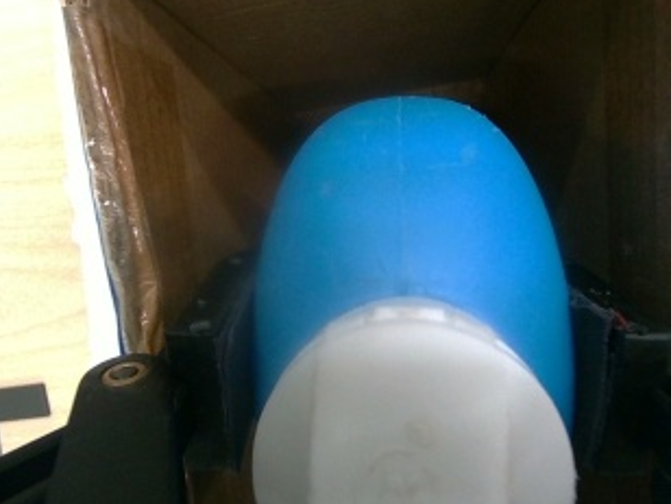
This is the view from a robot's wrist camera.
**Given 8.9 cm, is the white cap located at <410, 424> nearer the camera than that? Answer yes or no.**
Yes.

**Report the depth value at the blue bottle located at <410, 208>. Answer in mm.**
Somewhere near 67 mm.

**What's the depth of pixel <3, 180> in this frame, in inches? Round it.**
Close to 11 in.

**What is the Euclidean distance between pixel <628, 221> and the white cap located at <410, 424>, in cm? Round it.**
Close to 5 cm.

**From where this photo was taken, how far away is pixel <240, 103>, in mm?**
About 131 mm.

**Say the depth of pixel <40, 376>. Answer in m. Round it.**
It's 0.28 m away.

